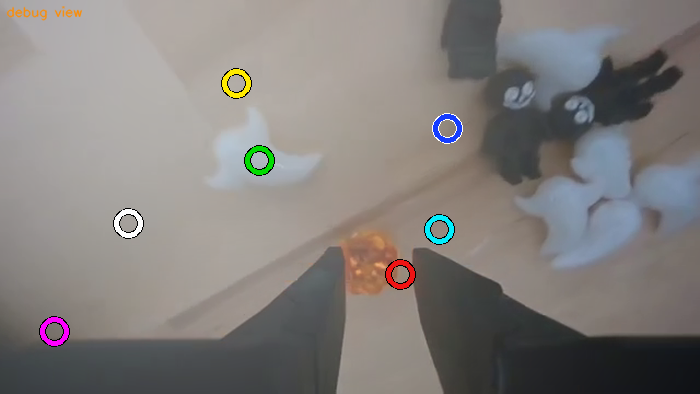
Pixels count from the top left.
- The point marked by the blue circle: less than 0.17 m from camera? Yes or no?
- yes
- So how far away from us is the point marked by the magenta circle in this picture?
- 0.133 m
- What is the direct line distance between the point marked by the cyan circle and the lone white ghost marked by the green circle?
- 0.067 m
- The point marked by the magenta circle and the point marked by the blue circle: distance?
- 0.163 m
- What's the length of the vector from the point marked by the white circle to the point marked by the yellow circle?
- 0.061 m
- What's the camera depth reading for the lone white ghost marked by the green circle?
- 0.111 m
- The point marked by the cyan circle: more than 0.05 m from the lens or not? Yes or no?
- yes
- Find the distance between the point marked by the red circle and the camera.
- 0.134 m
